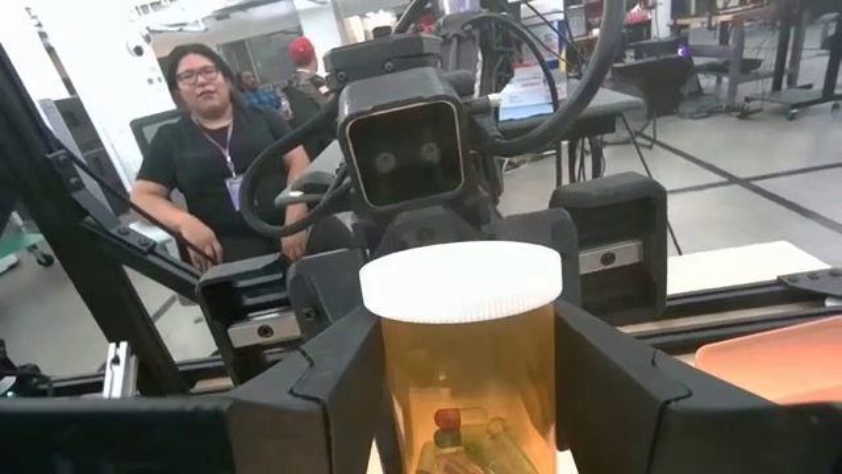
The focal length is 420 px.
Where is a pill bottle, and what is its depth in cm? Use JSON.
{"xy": [461, 296], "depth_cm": 7.9}
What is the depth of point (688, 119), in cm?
438.6
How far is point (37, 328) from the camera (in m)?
2.60
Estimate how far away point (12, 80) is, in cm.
33.4
